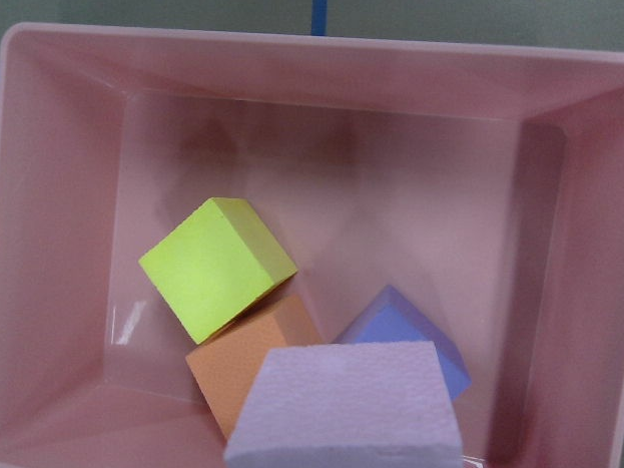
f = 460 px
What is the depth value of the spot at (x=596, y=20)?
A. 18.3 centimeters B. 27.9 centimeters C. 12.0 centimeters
B
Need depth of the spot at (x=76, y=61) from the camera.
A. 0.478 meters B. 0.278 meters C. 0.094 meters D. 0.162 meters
B
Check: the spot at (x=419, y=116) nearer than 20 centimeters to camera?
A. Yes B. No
B
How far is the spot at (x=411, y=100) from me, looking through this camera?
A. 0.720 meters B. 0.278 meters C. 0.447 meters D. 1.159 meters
B
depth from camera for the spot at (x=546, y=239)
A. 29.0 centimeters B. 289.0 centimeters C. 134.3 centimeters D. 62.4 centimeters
A
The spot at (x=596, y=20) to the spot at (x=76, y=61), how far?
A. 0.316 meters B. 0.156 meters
A
